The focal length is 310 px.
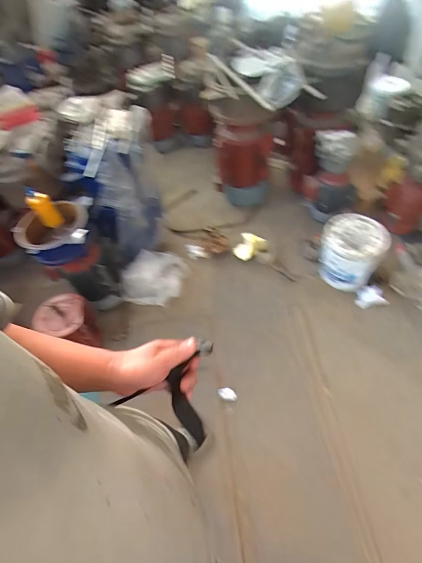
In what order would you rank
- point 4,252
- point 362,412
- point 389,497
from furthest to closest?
point 4,252, point 362,412, point 389,497

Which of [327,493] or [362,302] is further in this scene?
[362,302]

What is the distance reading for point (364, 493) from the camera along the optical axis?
128.3cm

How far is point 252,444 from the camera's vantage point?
141.6 cm

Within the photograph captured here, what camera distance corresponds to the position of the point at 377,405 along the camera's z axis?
4.684 ft

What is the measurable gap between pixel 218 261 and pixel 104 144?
3.074 ft

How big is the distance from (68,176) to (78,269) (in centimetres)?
51.2

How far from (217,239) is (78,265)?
3.003ft

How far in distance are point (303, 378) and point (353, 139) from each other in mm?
1355

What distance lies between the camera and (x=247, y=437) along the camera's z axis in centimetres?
142.5

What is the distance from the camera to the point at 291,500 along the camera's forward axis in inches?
51.24

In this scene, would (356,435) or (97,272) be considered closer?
(356,435)

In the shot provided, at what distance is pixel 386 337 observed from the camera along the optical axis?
5.178 ft

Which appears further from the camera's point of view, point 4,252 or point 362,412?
point 4,252

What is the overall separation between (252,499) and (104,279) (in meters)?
1.269

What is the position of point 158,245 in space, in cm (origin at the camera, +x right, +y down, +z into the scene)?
(-35.3, -23.8, 209.6)

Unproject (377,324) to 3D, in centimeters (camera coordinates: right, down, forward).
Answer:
(86.4, 22.4, 162.9)

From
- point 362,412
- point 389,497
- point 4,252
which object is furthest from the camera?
point 4,252

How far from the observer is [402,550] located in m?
1.157

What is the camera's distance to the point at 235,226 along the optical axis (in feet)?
7.519

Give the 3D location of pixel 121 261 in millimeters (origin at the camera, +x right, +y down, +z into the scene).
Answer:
(-594, -134, 2089)

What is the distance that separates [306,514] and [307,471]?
0.151 metres

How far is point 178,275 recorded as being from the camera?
6.401 ft
